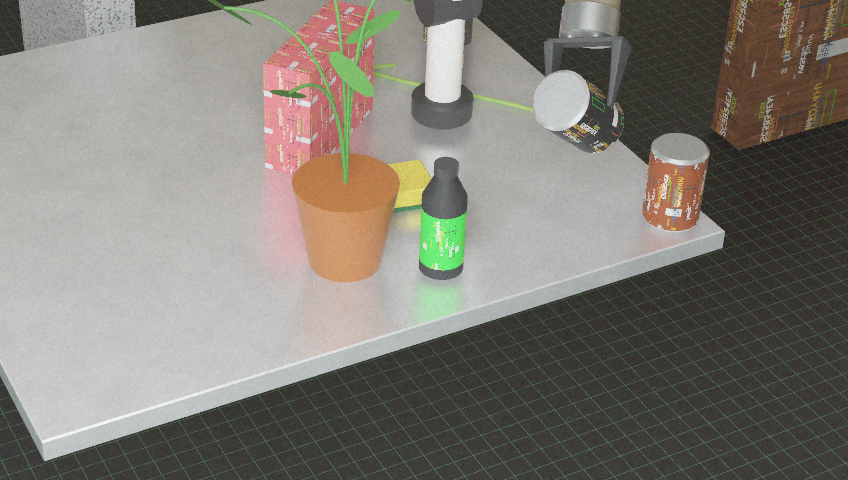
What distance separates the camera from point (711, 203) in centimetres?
390.9

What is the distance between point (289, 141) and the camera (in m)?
2.21

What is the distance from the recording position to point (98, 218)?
213.6 centimetres

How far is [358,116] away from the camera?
2.33 m

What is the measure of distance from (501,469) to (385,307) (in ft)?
3.97

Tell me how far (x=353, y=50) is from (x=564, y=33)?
1.179ft

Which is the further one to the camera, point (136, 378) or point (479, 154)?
point (479, 154)

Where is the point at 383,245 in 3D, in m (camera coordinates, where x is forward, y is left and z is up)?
(2.043, 0.049, -0.007)

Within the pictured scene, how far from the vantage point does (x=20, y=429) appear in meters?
3.19

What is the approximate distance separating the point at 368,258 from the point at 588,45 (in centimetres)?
37.0

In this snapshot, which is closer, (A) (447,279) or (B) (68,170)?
(A) (447,279)

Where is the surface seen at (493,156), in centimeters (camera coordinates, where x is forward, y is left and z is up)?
(229.1, -9.5, 11.4)

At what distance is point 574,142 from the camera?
6.560ft

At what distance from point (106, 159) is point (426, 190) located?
49.5cm

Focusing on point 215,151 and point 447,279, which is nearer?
point 447,279

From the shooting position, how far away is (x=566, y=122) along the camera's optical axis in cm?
194.6

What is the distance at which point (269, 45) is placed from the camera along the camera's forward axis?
2520mm
